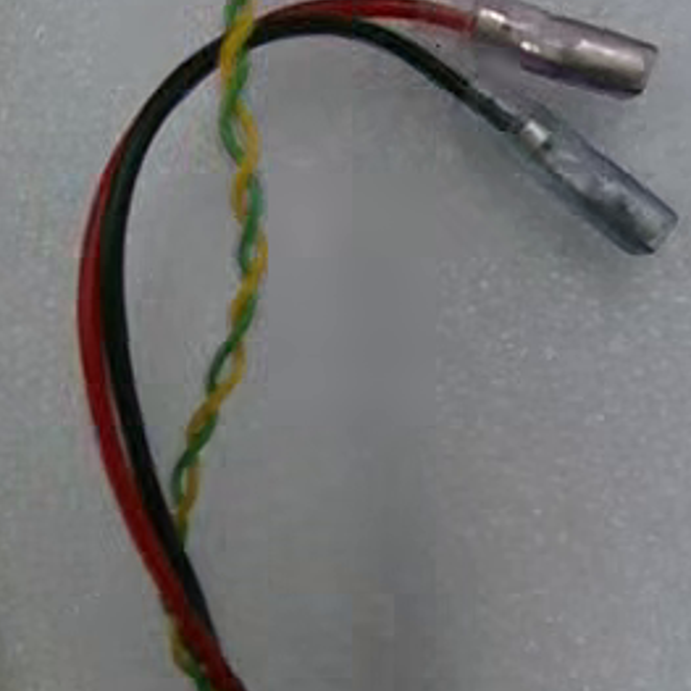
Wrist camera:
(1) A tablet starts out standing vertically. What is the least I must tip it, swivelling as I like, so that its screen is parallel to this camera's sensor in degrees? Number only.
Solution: 79
